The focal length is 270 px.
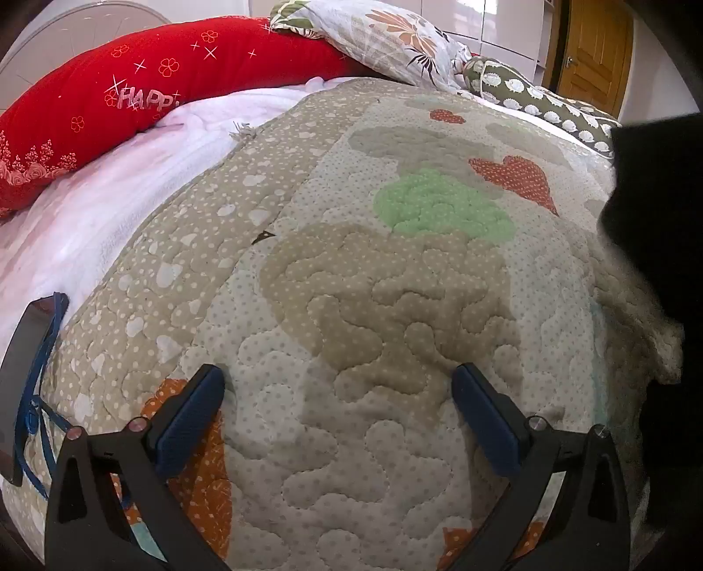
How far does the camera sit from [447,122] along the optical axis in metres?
0.252

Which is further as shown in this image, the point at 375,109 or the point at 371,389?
the point at 375,109

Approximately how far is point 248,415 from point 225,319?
0.045 meters

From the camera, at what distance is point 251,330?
0.368ft

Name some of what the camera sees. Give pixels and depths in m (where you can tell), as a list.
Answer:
- bare quilt (352, 264): 0.134 m
- red pillow (110, 106)
- blue cord (32, 419)
- dark mass (659, 246)

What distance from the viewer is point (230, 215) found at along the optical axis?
16.0cm

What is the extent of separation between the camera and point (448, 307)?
0.118m

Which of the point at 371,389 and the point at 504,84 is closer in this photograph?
the point at 371,389

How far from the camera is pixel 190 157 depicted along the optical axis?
0.223 m

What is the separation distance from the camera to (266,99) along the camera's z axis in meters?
0.299

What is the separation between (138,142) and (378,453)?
0.539m

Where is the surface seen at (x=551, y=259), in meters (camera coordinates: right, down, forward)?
(0.138, -0.018, 0.134)

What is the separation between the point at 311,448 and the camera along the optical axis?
0.273ft

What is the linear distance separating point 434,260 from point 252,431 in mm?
117

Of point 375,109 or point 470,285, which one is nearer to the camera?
point 470,285

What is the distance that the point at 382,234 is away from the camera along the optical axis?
147mm

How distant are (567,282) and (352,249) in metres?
0.137

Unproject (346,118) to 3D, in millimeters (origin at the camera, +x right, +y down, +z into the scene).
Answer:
(9, -186, 256)
